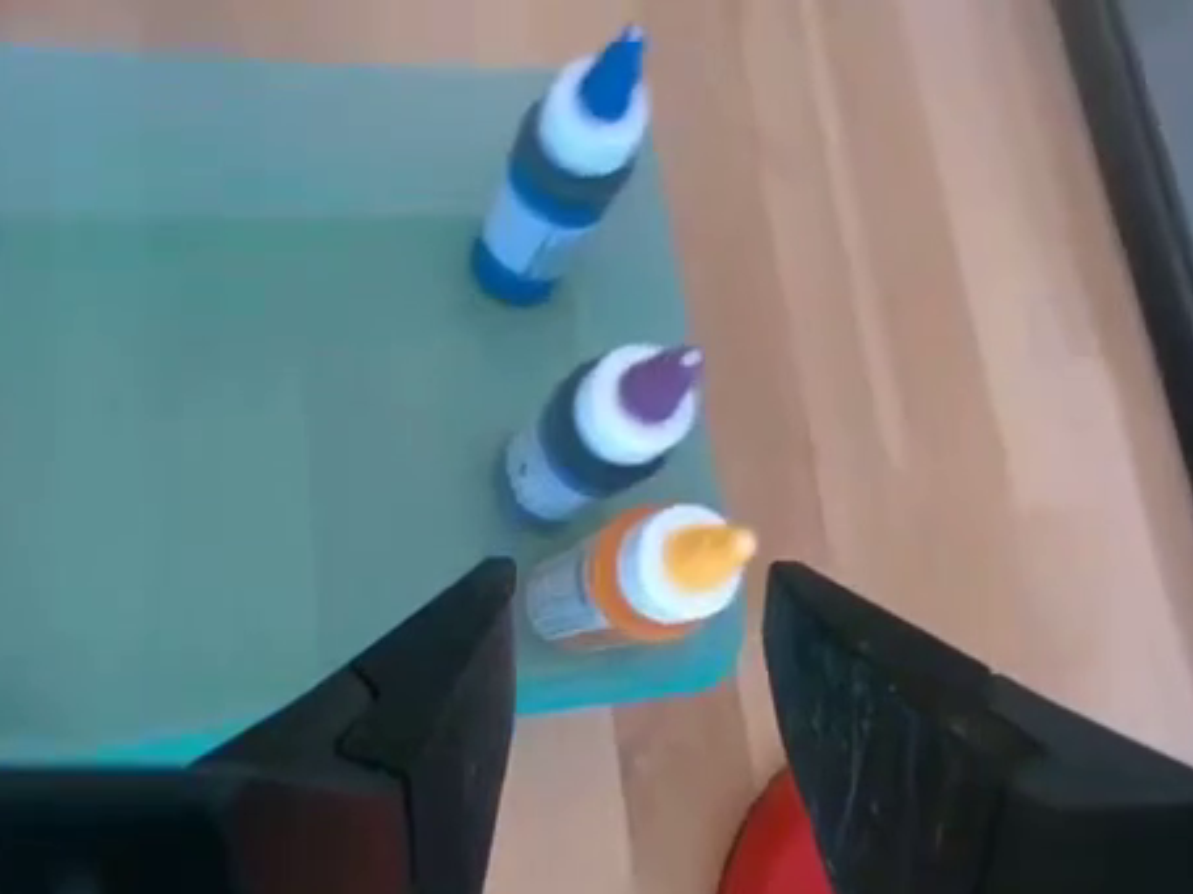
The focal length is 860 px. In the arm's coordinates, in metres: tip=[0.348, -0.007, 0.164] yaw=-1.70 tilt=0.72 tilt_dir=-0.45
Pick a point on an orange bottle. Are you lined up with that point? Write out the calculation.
Orange bottle: pixel (643, 580)
Going straight down, the gripper lands at: (443, 694)
Error right in the image ≈ 0.033 m
Error up in the image ≈ 0.021 m
Image right, in the arm's axes = (cos(yaw), sin(yaw)) = (cos(-1.70), sin(-1.70)) = (-0.129, -0.992)
Image up, in the arm's axes = (-sin(yaw), cos(yaw)) = (0.992, -0.129)
Move = error right × image right + error up × image up = 0.033 × (-0.129, -0.992) + 0.021 × (0.992, -0.129) = (0.017, -0.035) m
Target = tip + move = (0.348, -0.007) + (0.017, -0.035) = (0.365, -0.042) m
Distance to move = √(0.017² + (-0.035)²) = 0.039 m
Lined up (within 0.02 m)? 0.039 ≥ 0.02, so no
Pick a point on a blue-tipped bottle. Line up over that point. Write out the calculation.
Blue-tipped bottle: pixel (578, 142)
Going straight down, the gripper lands at: (443, 694)
Error right in the image ≈ 0.015 m
Error up in the image ≈ 0.137 m
Image right, in the arm's axes = (cos(yaw), sin(yaw)) = (cos(-1.70), sin(-1.70)) = (-0.129, -0.992)
Image up, in the arm's axes = (-sin(yaw), cos(yaw)) = (0.992, -0.129)
Move = error right × image right + error up × image up = 0.015 × (-0.129, -0.992) + 0.137 × (0.992, -0.129) = (0.134, -0.033) m
Target = tip + move = (0.348, -0.007) + (0.134, -0.033) = (0.482, -0.040) m
Distance to move = √(0.134² + (-0.033)²) = 0.138 m
Already lined up (within 0.02 m)? 0.138 ≥ 0.02, so no
